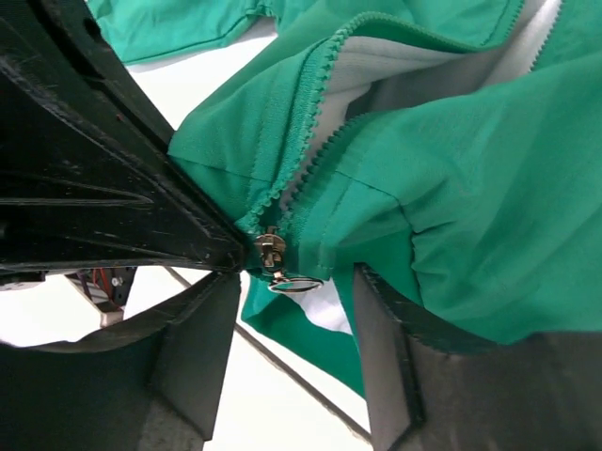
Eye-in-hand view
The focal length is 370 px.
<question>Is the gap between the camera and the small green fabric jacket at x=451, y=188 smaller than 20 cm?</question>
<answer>yes</answer>
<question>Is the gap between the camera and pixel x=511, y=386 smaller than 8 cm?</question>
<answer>yes</answer>
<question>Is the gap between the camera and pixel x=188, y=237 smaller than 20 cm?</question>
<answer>yes</answer>
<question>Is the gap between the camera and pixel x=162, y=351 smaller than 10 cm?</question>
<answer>yes</answer>
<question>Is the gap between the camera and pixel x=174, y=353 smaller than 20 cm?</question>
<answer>yes</answer>
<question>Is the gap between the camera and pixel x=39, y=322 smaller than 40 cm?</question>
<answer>no</answer>
